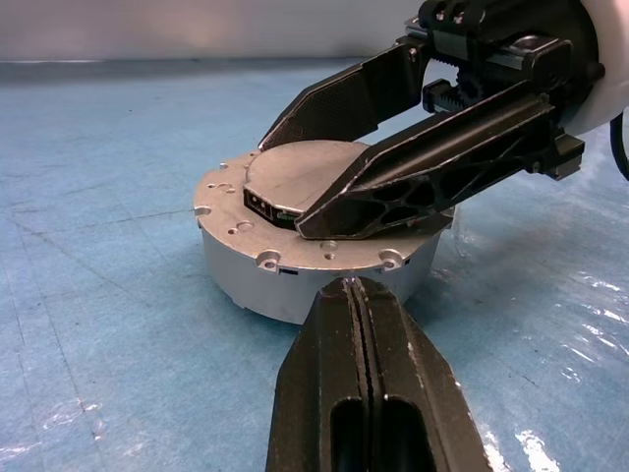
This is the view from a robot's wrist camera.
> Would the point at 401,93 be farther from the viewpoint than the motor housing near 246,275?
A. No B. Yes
B.
